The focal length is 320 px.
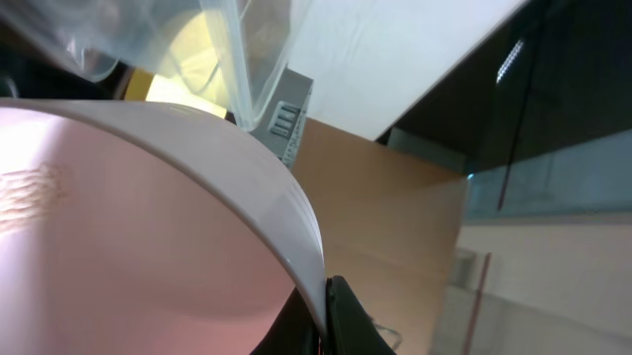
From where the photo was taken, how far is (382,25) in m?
0.598

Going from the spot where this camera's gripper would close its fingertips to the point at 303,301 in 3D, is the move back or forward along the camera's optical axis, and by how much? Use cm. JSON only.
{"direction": "back", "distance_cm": 2.3}

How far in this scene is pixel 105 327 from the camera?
11.8 centimetres

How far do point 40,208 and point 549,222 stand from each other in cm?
263.7

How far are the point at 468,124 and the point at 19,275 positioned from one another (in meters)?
1.286

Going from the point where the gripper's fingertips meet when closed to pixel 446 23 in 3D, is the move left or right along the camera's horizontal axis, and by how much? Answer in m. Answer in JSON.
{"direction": "right", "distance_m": 0.223}

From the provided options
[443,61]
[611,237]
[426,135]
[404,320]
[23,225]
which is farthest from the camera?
[611,237]

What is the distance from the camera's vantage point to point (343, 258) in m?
1.137

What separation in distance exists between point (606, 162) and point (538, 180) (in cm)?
41.8

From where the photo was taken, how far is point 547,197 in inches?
85.96

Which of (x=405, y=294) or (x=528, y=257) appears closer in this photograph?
(x=405, y=294)

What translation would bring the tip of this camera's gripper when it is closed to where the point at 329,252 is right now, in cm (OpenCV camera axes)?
(3.9, 23.1, 103.8)

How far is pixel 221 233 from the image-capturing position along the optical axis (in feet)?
0.445

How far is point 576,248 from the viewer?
1957 mm

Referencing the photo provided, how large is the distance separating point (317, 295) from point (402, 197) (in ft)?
3.844

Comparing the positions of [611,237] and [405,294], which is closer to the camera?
[405,294]

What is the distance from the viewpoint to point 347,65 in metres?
0.784

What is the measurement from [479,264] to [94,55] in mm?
2925

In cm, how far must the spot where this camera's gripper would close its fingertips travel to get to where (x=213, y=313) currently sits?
6.7

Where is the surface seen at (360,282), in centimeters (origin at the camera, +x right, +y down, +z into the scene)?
(15.0, 36.9, 113.3)

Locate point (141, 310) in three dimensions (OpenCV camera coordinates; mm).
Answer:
(-71, 53, 127)

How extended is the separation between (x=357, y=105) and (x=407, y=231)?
1.666 feet

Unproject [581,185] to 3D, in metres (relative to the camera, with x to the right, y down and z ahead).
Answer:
(1.660, 0.049, 2.005)

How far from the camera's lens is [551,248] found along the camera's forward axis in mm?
2092

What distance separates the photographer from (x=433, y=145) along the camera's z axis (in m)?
1.372

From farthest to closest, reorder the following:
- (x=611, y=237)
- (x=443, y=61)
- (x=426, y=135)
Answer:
(x=611, y=237), (x=426, y=135), (x=443, y=61)

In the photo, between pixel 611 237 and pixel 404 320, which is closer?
pixel 404 320
